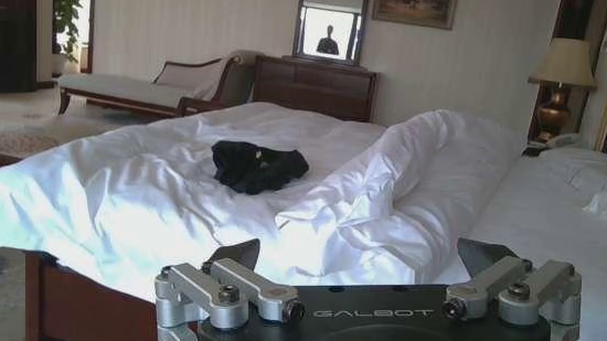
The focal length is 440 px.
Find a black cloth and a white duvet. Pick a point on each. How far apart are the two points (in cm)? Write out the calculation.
Black cloth: pixel (249, 169), depth: about 121.9 cm
White duvet: pixel (125, 203), depth: about 96.2 cm
Difference in the image plane: about 23.6 cm
Depth difference = 121.9 - 96.2 = 25.7 cm
Distance = sqrt(difference in the image plane^2 + depth difference^2) = sqrt(23.6^2 + 25.7^2) = 34.9 cm
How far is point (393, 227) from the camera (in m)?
0.876
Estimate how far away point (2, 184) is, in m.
0.950
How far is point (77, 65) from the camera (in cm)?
584.5
